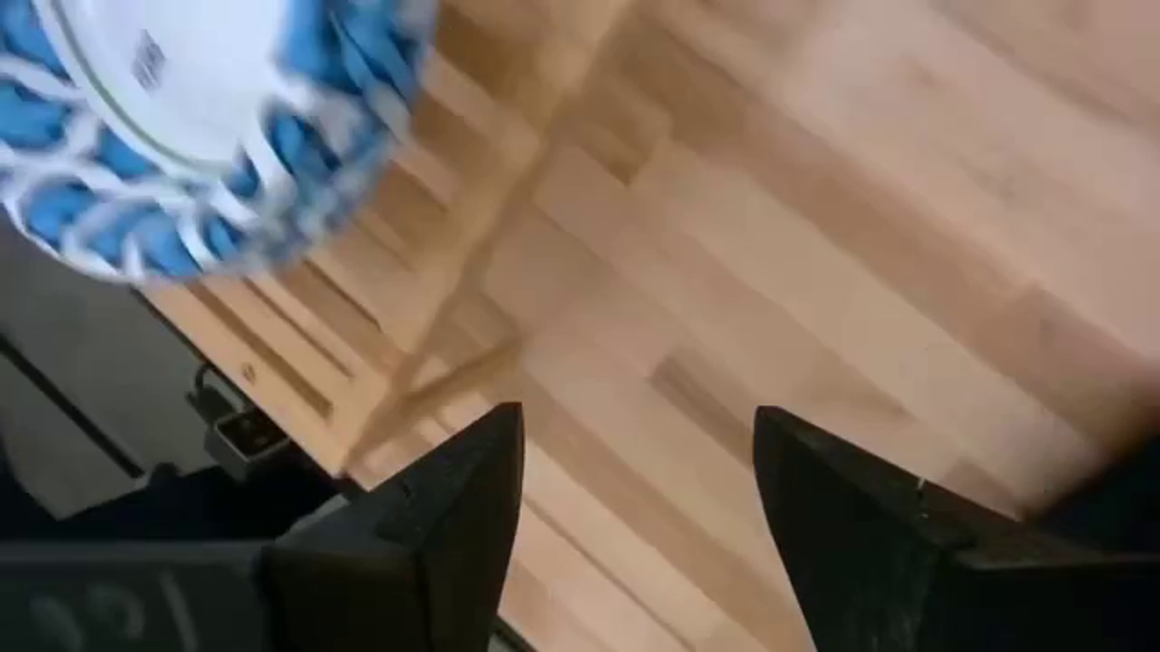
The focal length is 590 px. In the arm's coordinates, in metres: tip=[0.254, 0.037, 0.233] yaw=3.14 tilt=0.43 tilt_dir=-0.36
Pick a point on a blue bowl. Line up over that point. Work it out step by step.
Blue bowl: at (202, 109)
Where the gripper would land: (784, 277)
Gap right in the picture ≈ -0.184 m
Gap up in the picture ≈ 0.075 m
Picture right, in the arm's axes = (cos(yaw), sin(yaw)) = (cos(3.14), sin(3.14)) = (-1.000, 0.002)
Picture up, in the arm's axes = (-sin(yaw), cos(yaw)) = (-0.002, -1.000)
Move = gap right × picture right + gap up × picture up = -0.184 × (-1.000, 0.002) + 0.075 × (-0.002, -1.000) = (0.184, -0.075) m
Target = tip + move = (0.254, 0.037) + (0.184, -0.075) = (0.438, -0.038) m
Distance to move = √(0.184² + (-0.075)²) = 0.199 m
Lined up already (within 0.02 m)? 0.199 ≥ 0.02, so no
